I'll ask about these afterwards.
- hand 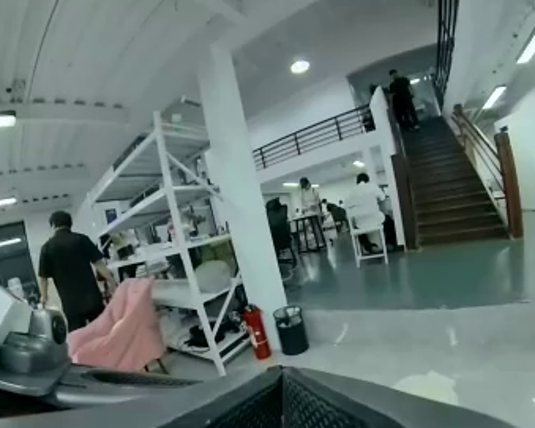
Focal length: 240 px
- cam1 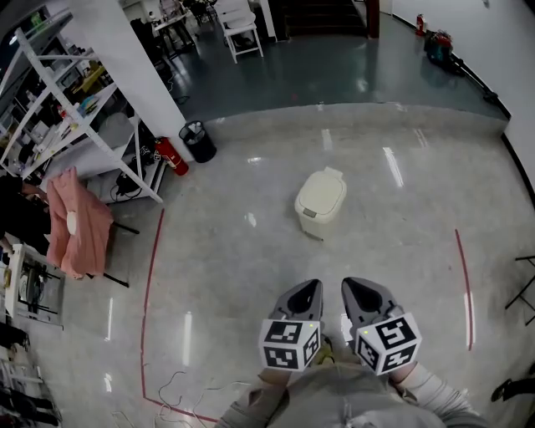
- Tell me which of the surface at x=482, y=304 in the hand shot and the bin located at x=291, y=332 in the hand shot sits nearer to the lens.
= surface at x=482, y=304 in the hand shot
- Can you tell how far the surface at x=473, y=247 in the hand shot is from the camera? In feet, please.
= 7.0
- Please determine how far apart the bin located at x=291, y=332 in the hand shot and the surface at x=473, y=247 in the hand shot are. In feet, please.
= 7.5
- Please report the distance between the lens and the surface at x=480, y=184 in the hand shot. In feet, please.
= 9.7
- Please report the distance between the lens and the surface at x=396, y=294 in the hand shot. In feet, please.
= 5.2
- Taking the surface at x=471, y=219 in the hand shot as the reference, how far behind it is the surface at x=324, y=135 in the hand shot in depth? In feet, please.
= 15.5
